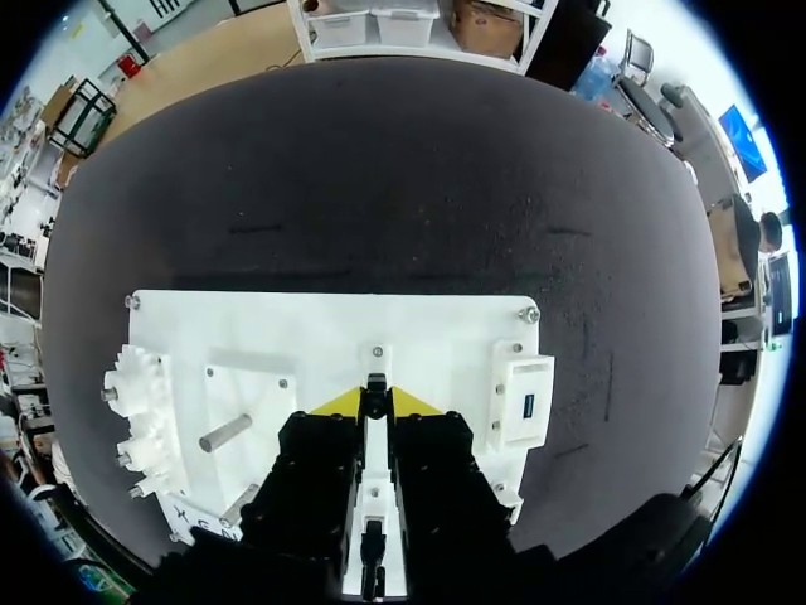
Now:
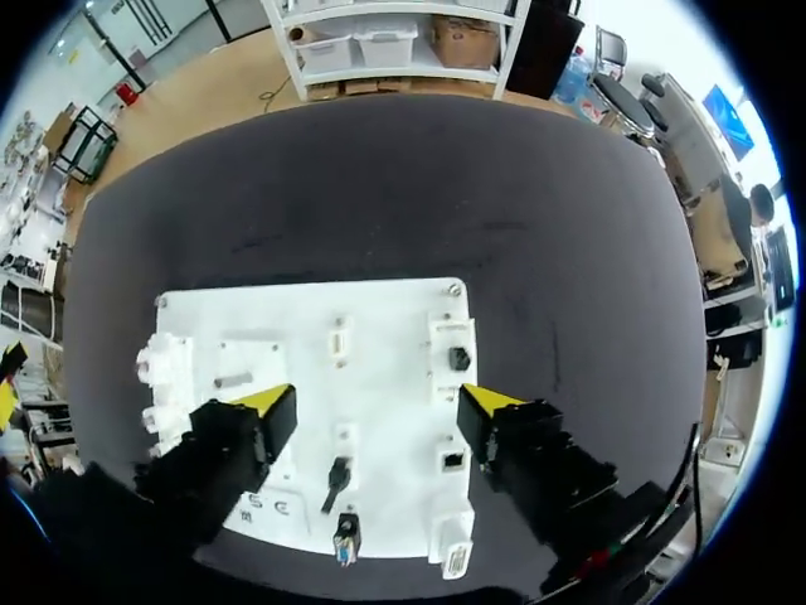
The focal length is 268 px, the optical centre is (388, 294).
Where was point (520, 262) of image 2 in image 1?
[587, 278]
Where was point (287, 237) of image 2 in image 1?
[299, 225]
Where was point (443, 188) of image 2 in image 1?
[506, 177]
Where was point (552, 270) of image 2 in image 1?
[614, 288]
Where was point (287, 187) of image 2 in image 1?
[300, 157]
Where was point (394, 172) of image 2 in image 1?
[445, 149]
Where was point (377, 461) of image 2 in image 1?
hidden
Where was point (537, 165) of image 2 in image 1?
[597, 164]
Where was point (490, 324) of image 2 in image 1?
[555, 352]
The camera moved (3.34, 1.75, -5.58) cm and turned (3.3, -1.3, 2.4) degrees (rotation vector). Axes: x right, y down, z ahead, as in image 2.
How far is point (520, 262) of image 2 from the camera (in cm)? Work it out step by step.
Same point in image 1: (587, 278)
Lens distortion: too large to triangulate
Depth by eye ~ 20.4 cm
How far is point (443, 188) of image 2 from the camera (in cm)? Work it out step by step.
Same point in image 1: (506, 177)
Lens distortion: too large to triangulate
Depth by eye ~ 21.8 cm
